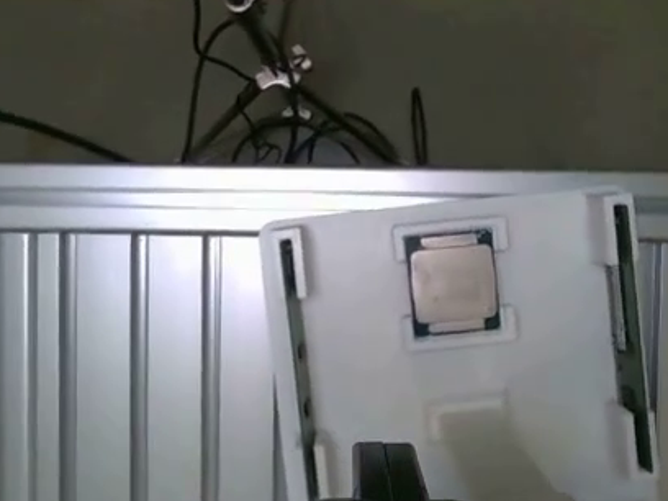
The square silver processor chip located at [449, 264] — how wide is it in reality? Answer in a sentence.
Answer: I'd say 0.042 m.
